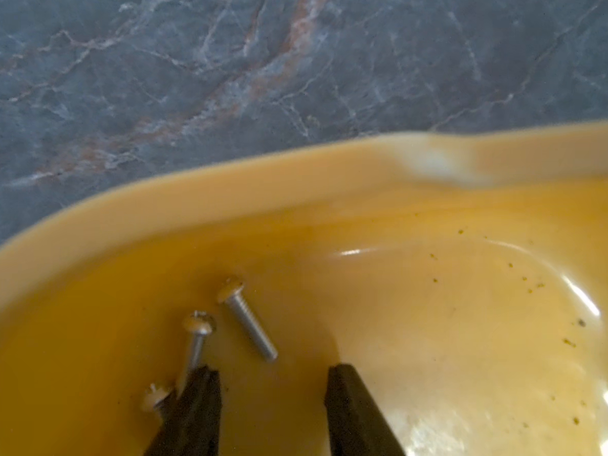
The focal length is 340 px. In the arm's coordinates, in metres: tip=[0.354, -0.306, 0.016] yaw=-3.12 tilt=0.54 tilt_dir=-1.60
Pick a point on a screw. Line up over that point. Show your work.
Screw: pixel (231, 294)
Spot straight below the gripper: (267, 387)
Offset right in the image ≈ -0.010 m
Offset up in the image ≈ 0.024 m
Image right, in the arm's axes = (cos(yaw), sin(yaw)) = (cos(-3.12), sin(-3.12)) = (-1.000, -0.022)
Image up, in the arm's axes = (-sin(yaw), cos(yaw)) = (0.022, -1.000)
Move = offset right × image right + offset up × image up = -0.010 × (-1.000, -0.022) + 0.024 × (0.022, -1.000) = (0.011, -0.024) m
Target = tip + move = (0.354, -0.306) + (0.011, -0.024) = (0.365, -0.330) m
Length of the move = √(0.011² + (-0.024)²) = 0.026 m
Lined up before the move (within 0.02 m)? 0.026 ≥ 0.02, so no
